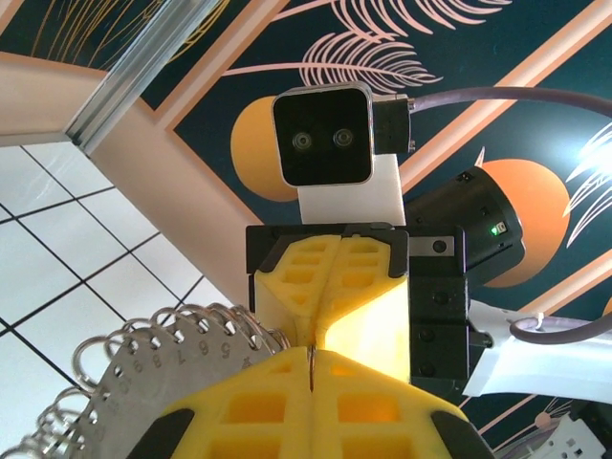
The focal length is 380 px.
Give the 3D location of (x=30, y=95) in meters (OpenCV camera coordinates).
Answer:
(-0.362, -0.180, 0.494)

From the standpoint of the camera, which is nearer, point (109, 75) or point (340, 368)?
point (340, 368)

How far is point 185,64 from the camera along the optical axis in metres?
0.62

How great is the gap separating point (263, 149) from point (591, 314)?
0.66 m

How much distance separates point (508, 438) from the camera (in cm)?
77.6

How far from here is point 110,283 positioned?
462 millimetres

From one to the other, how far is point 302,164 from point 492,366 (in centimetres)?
22.0

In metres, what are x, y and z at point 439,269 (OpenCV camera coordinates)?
(0.063, 0.017, 0.176)

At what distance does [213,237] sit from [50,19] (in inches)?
15.36

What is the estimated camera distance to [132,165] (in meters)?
0.67

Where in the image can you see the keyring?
(143, 387)

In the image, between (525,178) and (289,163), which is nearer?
(289,163)

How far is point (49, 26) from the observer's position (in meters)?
0.43

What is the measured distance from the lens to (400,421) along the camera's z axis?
0.06 meters

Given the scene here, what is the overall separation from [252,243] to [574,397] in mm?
287

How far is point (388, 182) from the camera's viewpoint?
180 millimetres

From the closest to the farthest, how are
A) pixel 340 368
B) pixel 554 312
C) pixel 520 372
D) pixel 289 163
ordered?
pixel 340 368 → pixel 289 163 → pixel 520 372 → pixel 554 312

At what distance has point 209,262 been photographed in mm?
709
